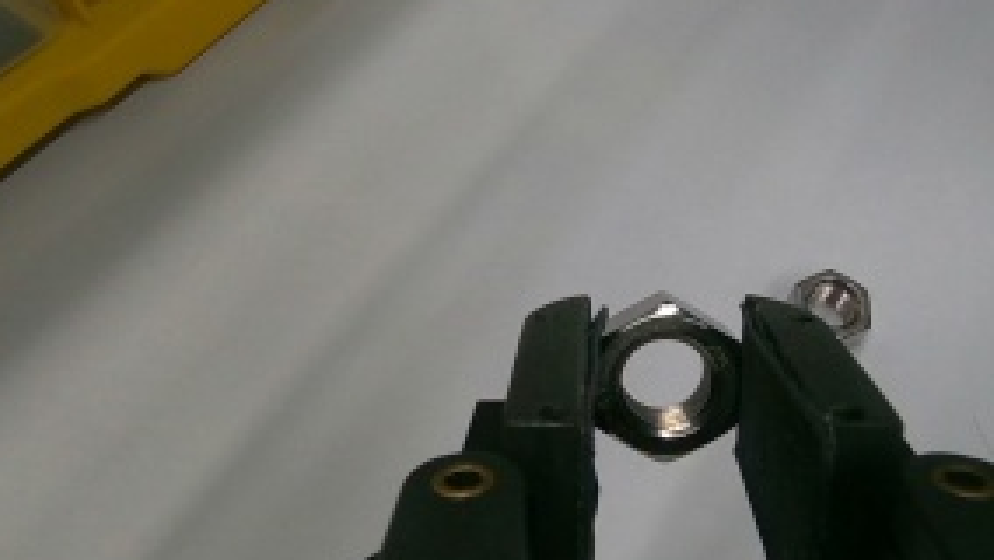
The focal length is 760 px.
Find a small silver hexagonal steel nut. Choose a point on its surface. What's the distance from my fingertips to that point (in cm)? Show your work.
Where the fingertips would meet: at (658, 362), depth ≈ 11.2 cm
Small silver hexagonal steel nut: at (827, 292), depth ≈ 20.8 cm
Forward = object depth - fingertip depth = 20.8 - 11.2 = 9.6 cm
Right of the fingertips ≈ 5.6 cm
Down from the fingertips ≈ -1.3 cm
Distance = √(forward² + right² + down²) = √(9.6² + 5.6² + (-1.3)²) = 11.2 cm
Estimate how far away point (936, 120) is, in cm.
25.0
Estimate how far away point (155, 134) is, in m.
0.238
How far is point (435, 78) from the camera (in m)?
0.253
